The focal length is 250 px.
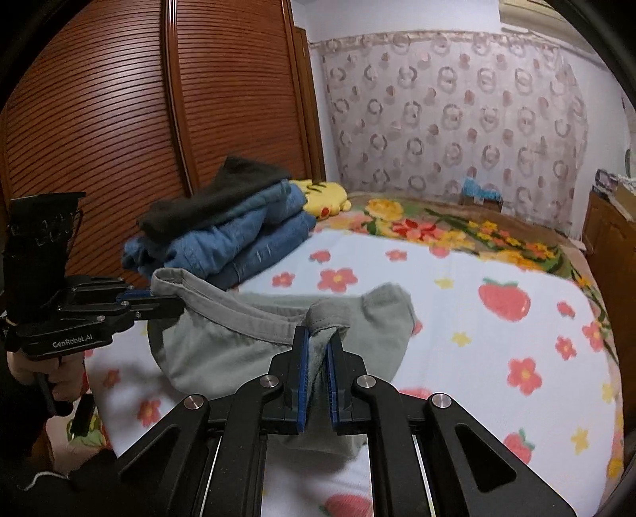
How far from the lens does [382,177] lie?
199.6 cm

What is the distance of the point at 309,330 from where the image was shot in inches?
4.53

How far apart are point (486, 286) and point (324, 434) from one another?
0.897ft

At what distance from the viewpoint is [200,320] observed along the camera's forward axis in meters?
0.16

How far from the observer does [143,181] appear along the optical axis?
0.65 meters

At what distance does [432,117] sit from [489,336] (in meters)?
1.91

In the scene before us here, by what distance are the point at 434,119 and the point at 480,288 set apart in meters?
1.82

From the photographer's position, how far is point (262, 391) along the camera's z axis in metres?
0.07

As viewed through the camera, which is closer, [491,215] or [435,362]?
[435,362]

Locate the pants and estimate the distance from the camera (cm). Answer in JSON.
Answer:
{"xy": [238, 341], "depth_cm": 15.6}

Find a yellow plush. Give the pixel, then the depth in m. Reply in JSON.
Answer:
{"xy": [322, 195], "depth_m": 1.138}

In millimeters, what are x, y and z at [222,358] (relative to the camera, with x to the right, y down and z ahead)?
(-64, 59, 155)

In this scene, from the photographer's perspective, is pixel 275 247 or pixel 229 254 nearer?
pixel 229 254

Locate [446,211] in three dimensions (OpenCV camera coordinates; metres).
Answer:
(0.674, -0.314, 1.130)

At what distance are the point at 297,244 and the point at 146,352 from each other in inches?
11.43

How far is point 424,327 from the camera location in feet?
0.78

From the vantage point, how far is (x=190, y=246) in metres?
0.27

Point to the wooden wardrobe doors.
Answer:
[119, 119]

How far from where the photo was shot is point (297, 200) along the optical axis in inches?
15.61

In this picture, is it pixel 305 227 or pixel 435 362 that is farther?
pixel 305 227
